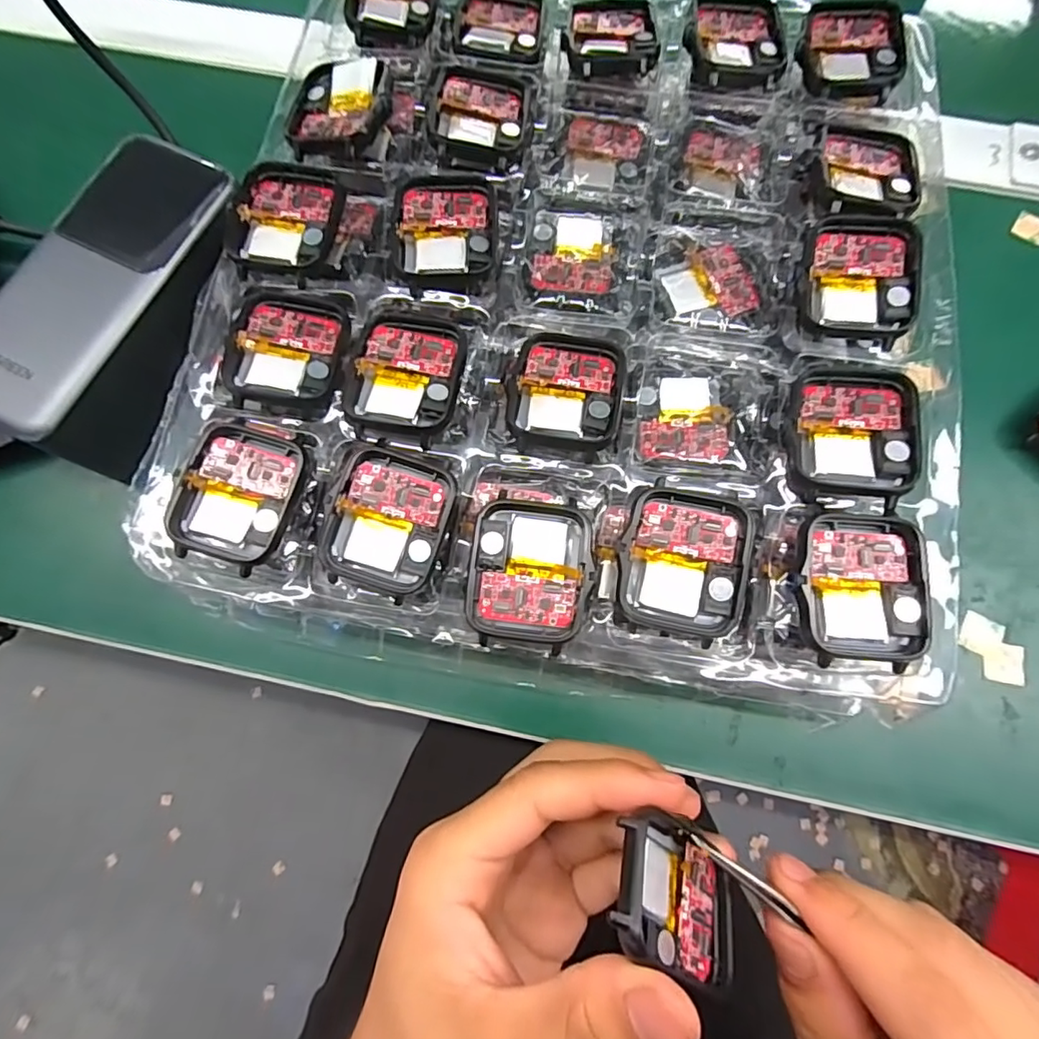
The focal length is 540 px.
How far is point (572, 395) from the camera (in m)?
0.18
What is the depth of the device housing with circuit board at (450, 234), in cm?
19.7
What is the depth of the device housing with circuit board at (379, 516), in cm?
17.7
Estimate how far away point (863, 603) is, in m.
0.16
